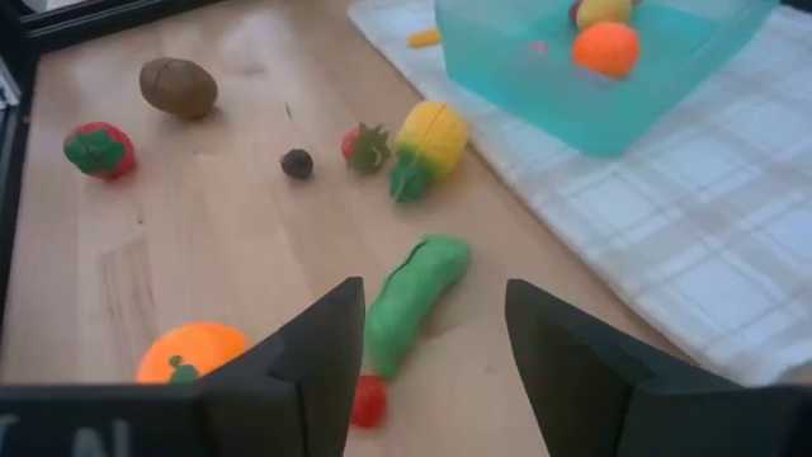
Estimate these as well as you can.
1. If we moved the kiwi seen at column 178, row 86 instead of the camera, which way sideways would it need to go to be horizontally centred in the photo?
Right
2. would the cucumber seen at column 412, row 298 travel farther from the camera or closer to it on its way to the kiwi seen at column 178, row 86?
Farther
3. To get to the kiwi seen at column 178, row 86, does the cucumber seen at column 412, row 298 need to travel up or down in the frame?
Up
